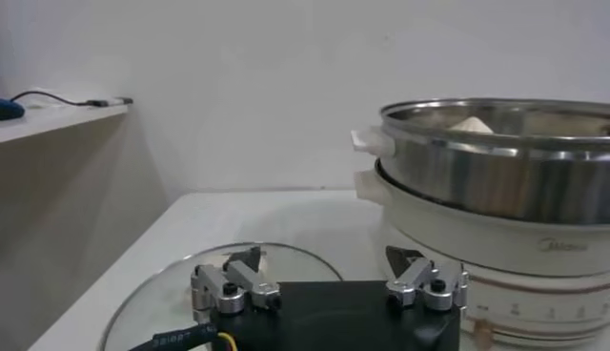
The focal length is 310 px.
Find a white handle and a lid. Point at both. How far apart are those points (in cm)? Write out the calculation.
White handle: pixel (372, 141), depth ≈ 35.6 cm
Lid: pixel (155, 311), depth ≈ 38.0 cm
Offset in the image plane ≈ 33.0 cm
Depth offset = 38.0 − 35.6 = 2.4 cm
Distance = √(offset in the image plane² + depth offset²) = √(33.0² + 2.4²) = 33.1 cm
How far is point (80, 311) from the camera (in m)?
0.388
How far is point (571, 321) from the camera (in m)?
0.289
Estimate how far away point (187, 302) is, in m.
0.393
